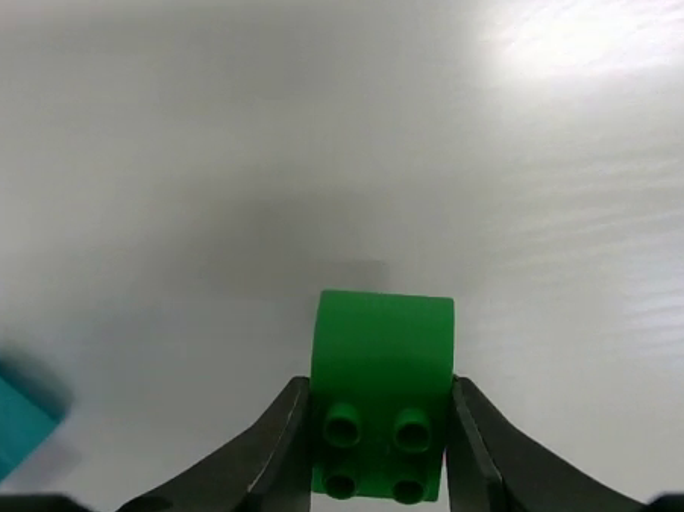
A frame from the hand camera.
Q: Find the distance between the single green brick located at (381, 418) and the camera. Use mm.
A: 130 millimetres
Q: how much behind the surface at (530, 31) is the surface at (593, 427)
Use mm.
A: 31 millimetres
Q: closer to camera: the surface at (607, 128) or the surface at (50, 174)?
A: The surface at (607, 128)
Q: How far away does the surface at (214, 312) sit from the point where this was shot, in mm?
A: 198 millimetres
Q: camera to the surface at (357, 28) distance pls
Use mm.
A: 168 millimetres
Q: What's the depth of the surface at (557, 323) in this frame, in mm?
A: 184 millimetres
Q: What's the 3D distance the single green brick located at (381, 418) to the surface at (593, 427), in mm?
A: 102 millimetres
